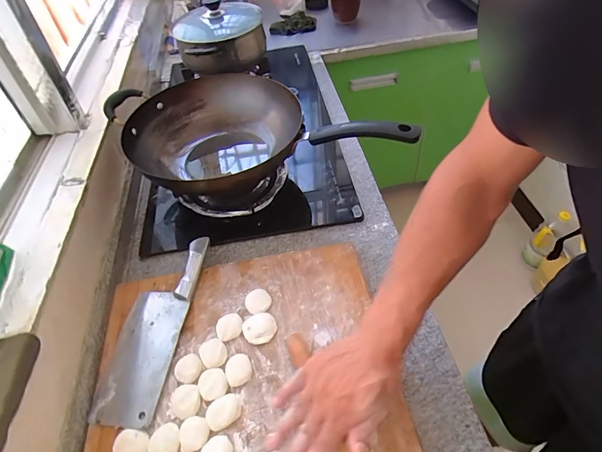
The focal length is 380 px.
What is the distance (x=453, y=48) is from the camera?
123.6 centimetres

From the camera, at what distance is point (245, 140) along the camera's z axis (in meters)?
0.82

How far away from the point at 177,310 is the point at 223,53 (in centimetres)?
60.4

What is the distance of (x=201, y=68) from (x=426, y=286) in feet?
2.45

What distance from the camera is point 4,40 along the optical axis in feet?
1.95

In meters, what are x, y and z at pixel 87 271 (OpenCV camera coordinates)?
(-0.336, 0.070, 0.598)

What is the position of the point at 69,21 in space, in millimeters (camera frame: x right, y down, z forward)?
(-564, -500, 903)

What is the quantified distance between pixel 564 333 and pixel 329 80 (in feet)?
2.61

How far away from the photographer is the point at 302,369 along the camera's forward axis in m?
0.46

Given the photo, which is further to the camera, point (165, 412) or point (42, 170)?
point (42, 170)

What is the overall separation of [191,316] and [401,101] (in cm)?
109.5

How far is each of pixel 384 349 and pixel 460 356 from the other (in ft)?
4.20

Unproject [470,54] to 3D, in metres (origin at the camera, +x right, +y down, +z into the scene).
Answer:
(0.583, -0.589, 1.267)

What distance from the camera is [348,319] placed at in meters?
0.55

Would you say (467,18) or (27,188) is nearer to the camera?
(27,188)

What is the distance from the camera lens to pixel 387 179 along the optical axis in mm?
1569

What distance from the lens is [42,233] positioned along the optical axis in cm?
53.9

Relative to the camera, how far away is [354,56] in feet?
3.80

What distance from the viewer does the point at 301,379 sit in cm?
45.6

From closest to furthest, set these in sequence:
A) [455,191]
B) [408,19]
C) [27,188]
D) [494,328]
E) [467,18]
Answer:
[455,191], [27,188], [467,18], [408,19], [494,328]

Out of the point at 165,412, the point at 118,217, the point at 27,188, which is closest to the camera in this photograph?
the point at 165,412

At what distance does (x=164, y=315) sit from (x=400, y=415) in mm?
351

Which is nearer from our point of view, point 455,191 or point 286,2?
point 455,191
